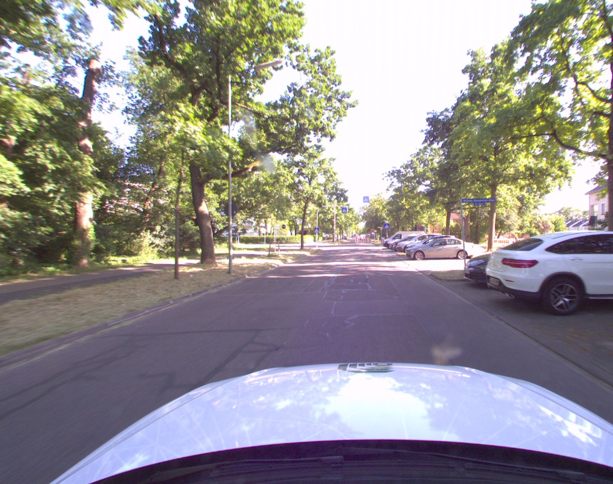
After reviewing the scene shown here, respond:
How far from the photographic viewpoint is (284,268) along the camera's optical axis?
692 inches

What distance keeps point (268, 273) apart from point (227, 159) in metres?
5.20

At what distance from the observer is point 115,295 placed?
937 centimetres

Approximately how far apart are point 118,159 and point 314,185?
16.0 metres

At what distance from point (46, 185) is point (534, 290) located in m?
16.5

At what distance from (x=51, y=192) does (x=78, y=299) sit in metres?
7.44

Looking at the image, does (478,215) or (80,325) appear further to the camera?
(478,215)

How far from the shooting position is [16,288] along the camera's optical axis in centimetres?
1086

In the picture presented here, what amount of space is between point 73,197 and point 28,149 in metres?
2.00

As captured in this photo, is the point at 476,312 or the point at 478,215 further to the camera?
the point at 478,215

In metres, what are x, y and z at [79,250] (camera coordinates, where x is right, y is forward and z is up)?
(-10.07, 17.34, -0.38)

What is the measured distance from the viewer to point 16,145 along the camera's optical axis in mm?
14814

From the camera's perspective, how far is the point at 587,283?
18.7 ft

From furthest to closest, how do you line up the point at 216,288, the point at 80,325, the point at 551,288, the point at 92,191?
the point at 92,191 > the point at 216,288 > the point at 80,325 > the point at 551,288

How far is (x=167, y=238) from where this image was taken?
25941 mm

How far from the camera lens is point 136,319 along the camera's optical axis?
7.52 metres

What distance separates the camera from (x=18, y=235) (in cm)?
1446

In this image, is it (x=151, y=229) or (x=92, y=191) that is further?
(x=151, y=229)

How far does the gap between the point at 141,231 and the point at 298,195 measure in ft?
48.6

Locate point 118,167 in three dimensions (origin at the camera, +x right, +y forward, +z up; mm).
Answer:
(-13354, 27167, 5424)

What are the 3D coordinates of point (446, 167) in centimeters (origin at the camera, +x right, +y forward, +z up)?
(1047, 2340, 546)

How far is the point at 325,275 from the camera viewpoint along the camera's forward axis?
44.2ft

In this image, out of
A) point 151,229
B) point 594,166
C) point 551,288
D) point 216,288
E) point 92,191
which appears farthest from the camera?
point 151,229
